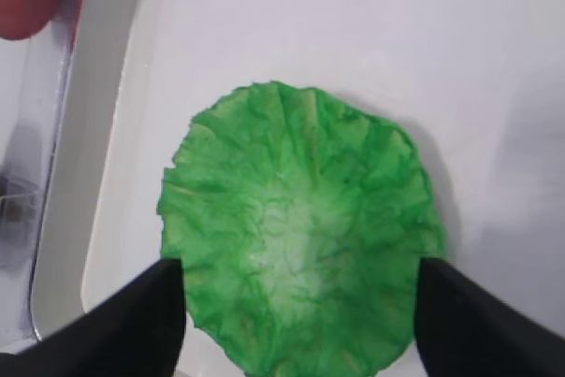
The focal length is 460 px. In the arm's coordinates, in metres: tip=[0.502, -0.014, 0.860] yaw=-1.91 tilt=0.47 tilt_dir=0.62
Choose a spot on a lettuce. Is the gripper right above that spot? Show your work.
Lettuce: pixel (298, 269)
Where the gripper would land: (354, 245)
Offset right in the image ≈ -0.023 m
Offset up in the image ≈ -0.012 m
Image right, in the arm's axes = (cos(yaw), sin(yaw)) = (cos(-1.91), sin(-1.91)) = (-0.333, -0.943)
Image up, in the arm's axes = (-sin(yaw), cos(yaw)) = (0.943, -0.333)
Move = offset right · image right + offset up · image up = -0.023 · (-0.333, -0.943) + (-0.012) · (0.943, -0.333) = (-0.004, 0.026) m
New position = tip + move = (0.502, -0.014) + (-0.004, 0.026) = (0.498, 0.012) m
Length of the move = √((-0.004)² + 0.026²) = 0.026 m
Lined up (within 0.02 m)? 0.026 ≥ 0.02, so no
